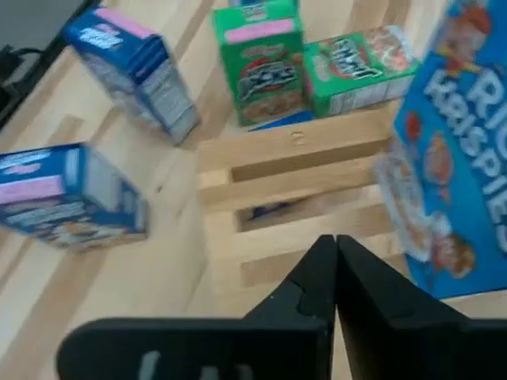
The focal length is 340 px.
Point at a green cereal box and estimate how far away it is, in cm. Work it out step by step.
Position in the image: (258, 30)
Edge pixels: (225, 69), (302, 49)
Size in pixels = √((302 - 225)² + (69 - 49)²) = 80 px
Actual size ≈ 7.0 cm
Distance from the camera = focal length × actual size / size in pixels = 340 × 7.0 / 80 = 29.8 cm
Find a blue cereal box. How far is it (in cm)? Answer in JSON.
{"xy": [51, 191], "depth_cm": 22.0}
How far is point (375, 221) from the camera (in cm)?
17.0
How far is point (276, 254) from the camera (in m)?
0.163
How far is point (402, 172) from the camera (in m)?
0.149
